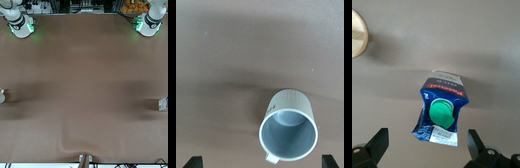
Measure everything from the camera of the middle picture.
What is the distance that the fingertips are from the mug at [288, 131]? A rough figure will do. 21 centimetres.
